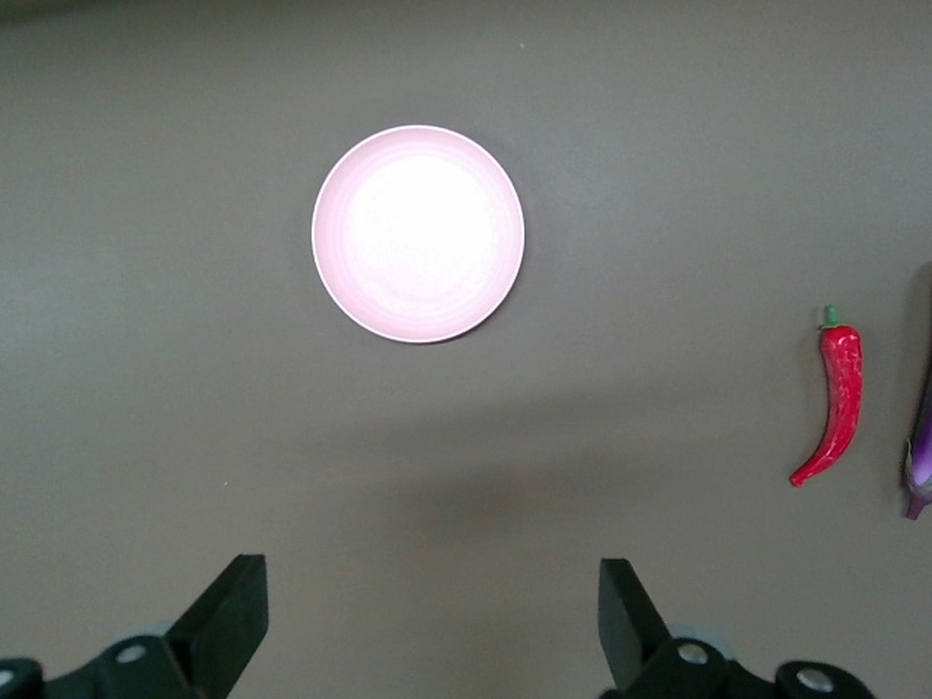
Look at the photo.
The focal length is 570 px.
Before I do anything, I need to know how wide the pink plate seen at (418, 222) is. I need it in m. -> About 0.198 m.
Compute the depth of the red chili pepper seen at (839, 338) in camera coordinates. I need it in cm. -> About 51.5 cm.
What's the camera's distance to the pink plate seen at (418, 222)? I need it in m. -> About 0.531 m.
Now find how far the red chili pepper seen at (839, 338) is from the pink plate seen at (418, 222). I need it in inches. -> About 15.9 in.
